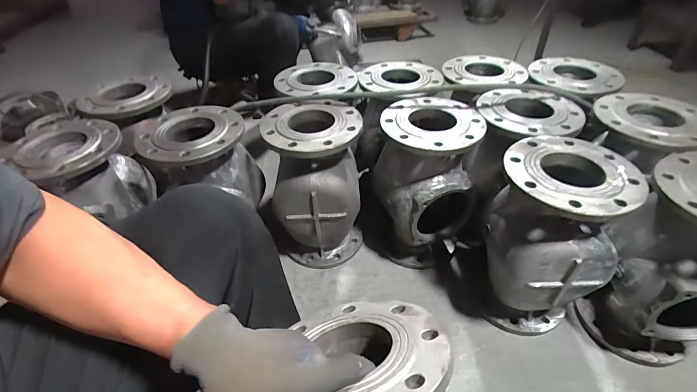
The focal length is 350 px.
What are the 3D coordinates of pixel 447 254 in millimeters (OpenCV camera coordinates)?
(258, 152, 925)

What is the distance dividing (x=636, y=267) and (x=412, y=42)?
1983 millimetres

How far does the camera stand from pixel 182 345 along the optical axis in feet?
0.98

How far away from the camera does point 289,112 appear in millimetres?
785

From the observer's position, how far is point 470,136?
0.69 metres

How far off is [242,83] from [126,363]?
127.9cm

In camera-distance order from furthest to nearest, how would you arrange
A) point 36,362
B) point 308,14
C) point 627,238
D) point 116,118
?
1. point 308,14
2. point 116,118
3. point 627,238
4. point 36,362

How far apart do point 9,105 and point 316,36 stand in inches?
48.53

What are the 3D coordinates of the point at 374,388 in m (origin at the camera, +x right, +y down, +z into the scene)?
(0.023, 0.171, 0.314)

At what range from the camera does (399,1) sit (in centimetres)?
208.7

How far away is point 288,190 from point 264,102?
23.6 centimetres

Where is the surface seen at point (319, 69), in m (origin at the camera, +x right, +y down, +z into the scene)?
(-0.076, -0.334, 0.933)

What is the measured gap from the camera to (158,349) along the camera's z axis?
0.989 feet

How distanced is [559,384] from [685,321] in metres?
0.24

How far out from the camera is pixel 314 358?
31.6 centimetres

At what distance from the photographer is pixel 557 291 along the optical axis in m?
0.65

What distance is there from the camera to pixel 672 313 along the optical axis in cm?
61.3

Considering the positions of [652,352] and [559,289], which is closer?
[559,289]

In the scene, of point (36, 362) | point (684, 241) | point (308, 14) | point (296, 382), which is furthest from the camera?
point (308, 14)

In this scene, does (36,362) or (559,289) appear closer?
(36,362)

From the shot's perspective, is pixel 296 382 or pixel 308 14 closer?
pixel 296 382

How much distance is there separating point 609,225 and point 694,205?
19.3 centimetres

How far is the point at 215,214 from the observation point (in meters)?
0.39
